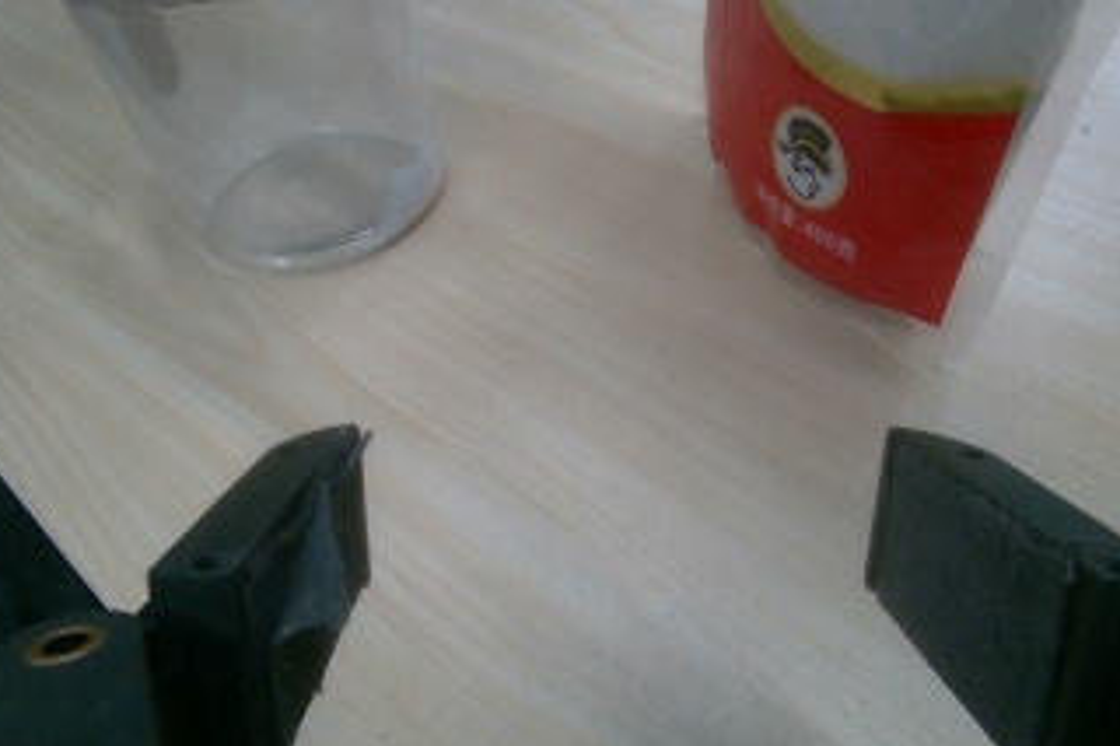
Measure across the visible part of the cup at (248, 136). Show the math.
Actual size ≈ 8.1 cm
Edge pixels: (134, 136), (439, 136)
Size in pixels = 439 - 134 = 305 px
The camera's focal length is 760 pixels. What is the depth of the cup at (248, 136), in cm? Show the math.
Depth = focal length · actual size / size in pixels = 760 · 8.1 / 305 = 20.2 cm
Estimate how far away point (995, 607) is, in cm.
7.4
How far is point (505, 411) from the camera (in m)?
0.183
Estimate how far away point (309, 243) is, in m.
0.213
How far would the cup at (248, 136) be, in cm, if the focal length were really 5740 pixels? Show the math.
Depth = focal length · actual size / size in pixels = 5740 · 8.1 / 305 = 152.4 cm
